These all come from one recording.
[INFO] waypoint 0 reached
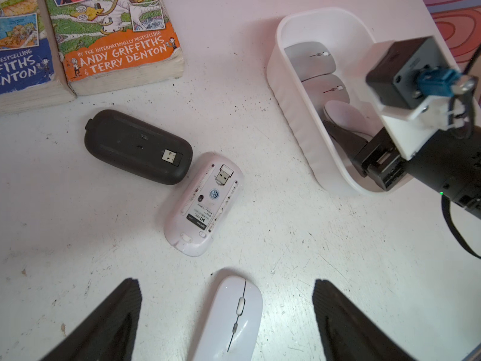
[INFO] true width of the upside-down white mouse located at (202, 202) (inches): 2.1
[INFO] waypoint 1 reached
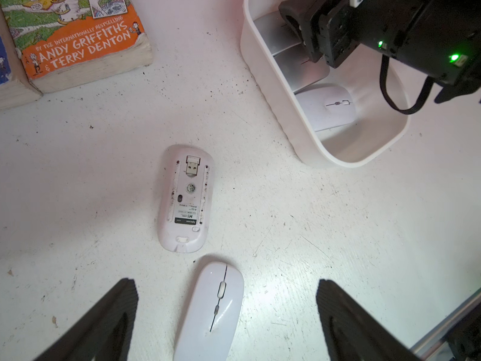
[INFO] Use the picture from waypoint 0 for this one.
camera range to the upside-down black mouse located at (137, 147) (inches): 8.6
